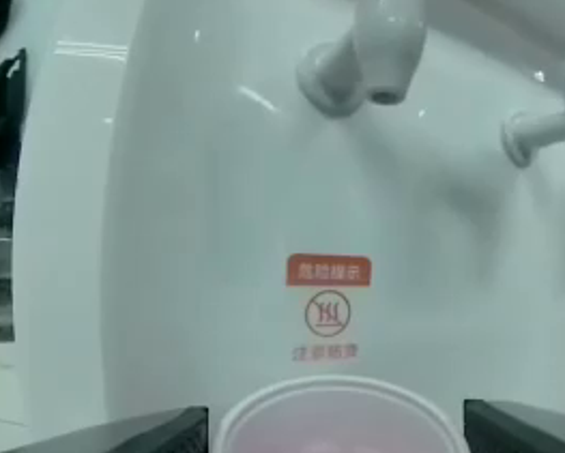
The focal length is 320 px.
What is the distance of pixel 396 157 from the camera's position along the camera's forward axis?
13.2 centimetres

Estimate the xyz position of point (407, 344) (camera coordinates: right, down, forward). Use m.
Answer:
(0.054, 0.053, 0.131)

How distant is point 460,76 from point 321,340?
0.143 metres

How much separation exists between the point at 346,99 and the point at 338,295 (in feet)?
0.258

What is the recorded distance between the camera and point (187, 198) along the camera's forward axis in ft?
0.355

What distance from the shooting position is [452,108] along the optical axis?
139 mm

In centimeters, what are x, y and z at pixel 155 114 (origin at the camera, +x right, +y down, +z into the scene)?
(-3.9, -3.4, 9.7)

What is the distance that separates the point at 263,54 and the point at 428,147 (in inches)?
3.18

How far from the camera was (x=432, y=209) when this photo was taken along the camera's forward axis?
135 millimetres

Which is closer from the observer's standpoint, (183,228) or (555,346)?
(183,228)

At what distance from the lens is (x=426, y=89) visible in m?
0.136

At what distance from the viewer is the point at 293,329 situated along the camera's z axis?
12.0 centimetres

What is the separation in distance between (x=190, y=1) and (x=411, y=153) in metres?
0.105

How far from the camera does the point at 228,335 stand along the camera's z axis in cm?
11.4

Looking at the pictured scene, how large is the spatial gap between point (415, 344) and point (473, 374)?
0.045 metres

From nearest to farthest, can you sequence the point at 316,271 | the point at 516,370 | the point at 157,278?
the point at 157,278 → the point at 316,271 → the point at 516,370

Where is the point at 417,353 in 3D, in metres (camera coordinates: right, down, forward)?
(0.060, 0.058, 0.132)

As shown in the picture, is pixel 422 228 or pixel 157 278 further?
pixel 422 228

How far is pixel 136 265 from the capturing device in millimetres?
94

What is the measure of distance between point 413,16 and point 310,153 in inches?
2.40

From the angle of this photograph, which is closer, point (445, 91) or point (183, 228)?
point (183, 228)

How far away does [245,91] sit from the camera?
0.117m

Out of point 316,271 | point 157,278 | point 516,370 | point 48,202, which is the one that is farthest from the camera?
point 516,370
